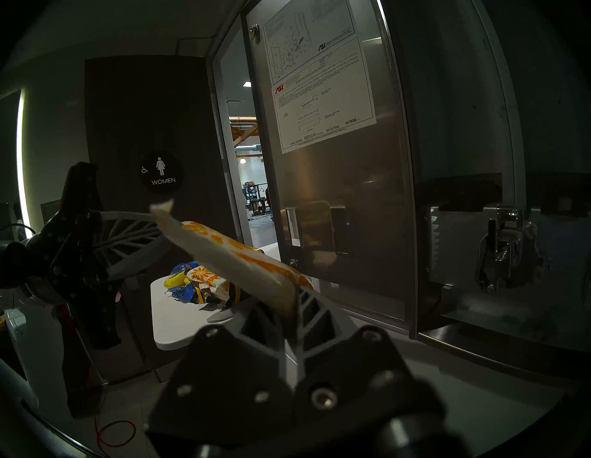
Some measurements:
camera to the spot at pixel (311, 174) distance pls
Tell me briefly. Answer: The camera sees the spot at pixel (311, 174) at a depth of 41.1 cm.
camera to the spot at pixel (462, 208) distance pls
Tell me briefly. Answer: The camera sees the spot at pixel (462, 208) at a depth of 24.4 cm.
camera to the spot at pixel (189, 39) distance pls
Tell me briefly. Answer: The camera sees the spot at pixel (189, 39) at a depth of 135.8 cm.
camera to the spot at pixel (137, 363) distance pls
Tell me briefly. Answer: The camera sees the spot at pixel (137, 363) at a depth of 158.1 cm.
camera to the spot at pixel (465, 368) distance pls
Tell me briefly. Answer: The camera sees the spot at pixel (465, 368) at a depth of 29.0 cm.
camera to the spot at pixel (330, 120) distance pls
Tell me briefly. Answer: The camera sees the spot at pixel (330, 120) at a depth of 35.0 cm.
